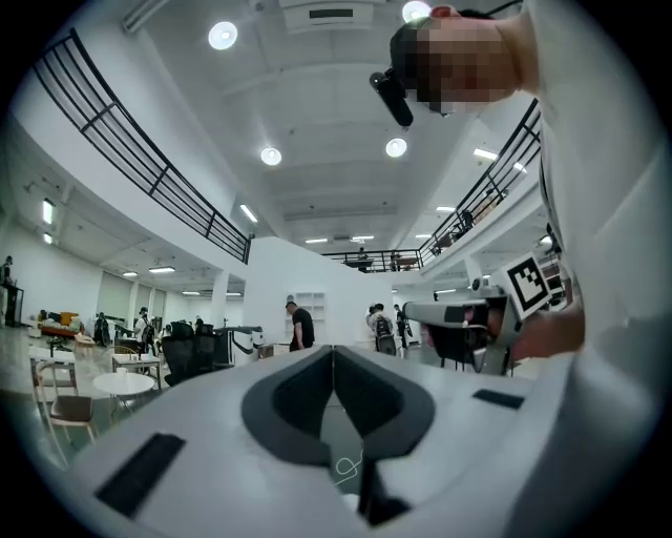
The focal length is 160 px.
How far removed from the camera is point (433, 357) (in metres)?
3.445

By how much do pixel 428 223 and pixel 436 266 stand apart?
3909 millimetres

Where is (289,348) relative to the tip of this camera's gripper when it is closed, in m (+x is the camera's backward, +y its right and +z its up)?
(-2.516, -0.834, -1.377)

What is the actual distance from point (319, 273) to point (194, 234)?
9.417ft

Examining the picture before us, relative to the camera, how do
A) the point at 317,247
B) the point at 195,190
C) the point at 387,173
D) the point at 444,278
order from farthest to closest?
the point at 317,247 → the point at 444,278 → the point at 387,173 → the point at 195,190

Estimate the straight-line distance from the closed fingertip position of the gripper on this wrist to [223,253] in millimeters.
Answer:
4084

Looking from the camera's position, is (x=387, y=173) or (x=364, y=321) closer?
(x=364, y=321)

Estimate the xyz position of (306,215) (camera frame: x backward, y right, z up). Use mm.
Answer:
(-7112, -1355, 2489)

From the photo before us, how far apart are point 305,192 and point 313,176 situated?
34.15 inches

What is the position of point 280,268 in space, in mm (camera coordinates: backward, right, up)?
(-4062, -1435, 18)

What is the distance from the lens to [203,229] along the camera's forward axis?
112.64 inches

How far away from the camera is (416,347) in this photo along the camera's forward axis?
5.088 m

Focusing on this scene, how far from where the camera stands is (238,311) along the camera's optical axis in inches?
235.35

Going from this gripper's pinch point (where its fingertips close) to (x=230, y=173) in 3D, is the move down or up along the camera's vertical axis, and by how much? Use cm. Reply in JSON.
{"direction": "up", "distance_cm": 261.3}

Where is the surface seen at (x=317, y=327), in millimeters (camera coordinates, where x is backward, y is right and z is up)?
(-3497, -401, -1336)

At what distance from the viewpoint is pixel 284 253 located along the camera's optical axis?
4.204 meters

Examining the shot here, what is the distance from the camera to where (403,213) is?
6.561 meters

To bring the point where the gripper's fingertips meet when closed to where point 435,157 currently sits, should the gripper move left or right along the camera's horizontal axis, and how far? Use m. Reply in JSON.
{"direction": "right", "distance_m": 2.862}

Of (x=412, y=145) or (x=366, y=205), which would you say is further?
(x=366, y=205)

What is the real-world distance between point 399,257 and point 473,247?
10.586ft

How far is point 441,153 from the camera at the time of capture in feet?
10.720

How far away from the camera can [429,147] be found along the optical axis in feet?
11.564

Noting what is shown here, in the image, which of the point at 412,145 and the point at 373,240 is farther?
the point at 373,240

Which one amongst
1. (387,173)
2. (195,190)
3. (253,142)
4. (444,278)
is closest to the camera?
(195,190)

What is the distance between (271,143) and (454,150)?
16.187ft

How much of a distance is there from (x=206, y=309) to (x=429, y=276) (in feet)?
29.330

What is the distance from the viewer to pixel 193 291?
17.643 ft
